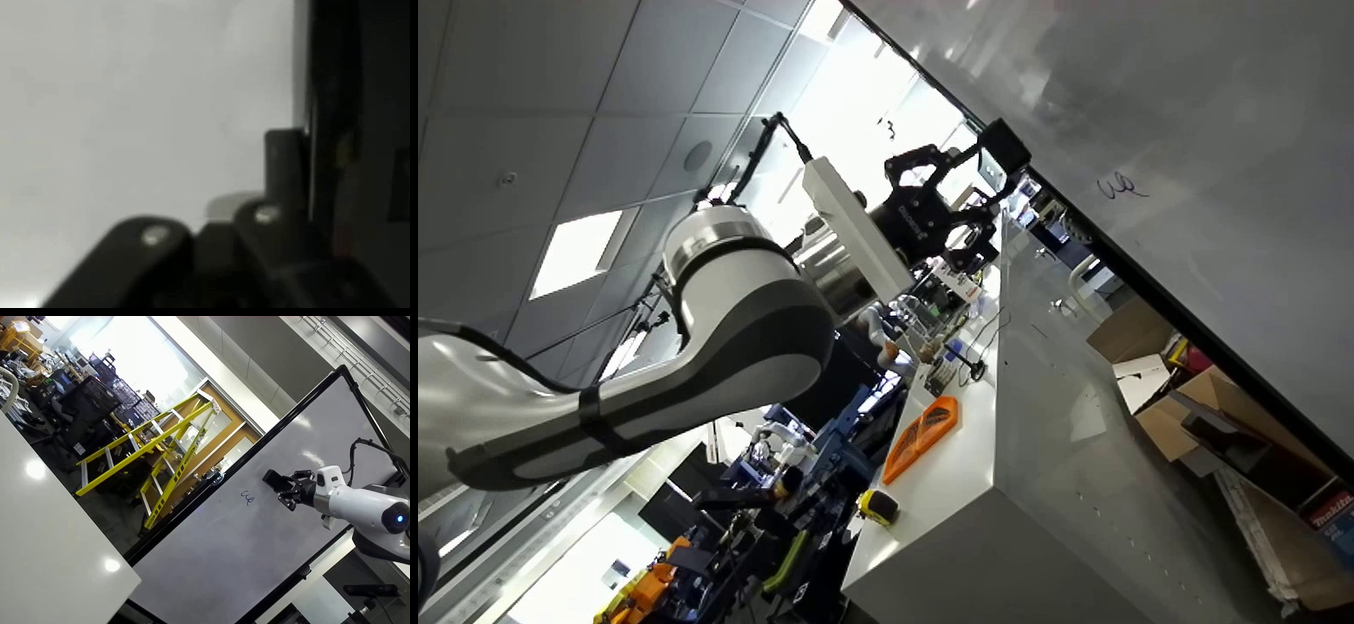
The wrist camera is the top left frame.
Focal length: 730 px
Operator: What's the distance to point column 120, row 248 from the camera position? A rough figure will do. Spell it out.
Robot: Twelve centimetres
Operator: What is the direct line distance between point column 295, row 195 and point column 203, row 101? A rough figure will do. Spell it out.
Robot: Eleven centimetres
Operator: Could you tell me how far apart point column 33, row 125 and point column 181, row 178 really are? A rough figure will do. Spell it out.
Robot: Five centimetres
Operator: How much distance separates the camera from point column 208, row 1? A rough figure will do. Spell it out.
Robot: Twenty-two centimetres
Operator: Checking: how far is point column 181, row 178 from my camera right now? A rough figure will do. Spell it out.
Robot: Twenty-five centimetres
Operator: Which one is closer to the lens, point column 206, row 123 or point column 295, row 195, in this image?
Robot: Point column 295, row 195
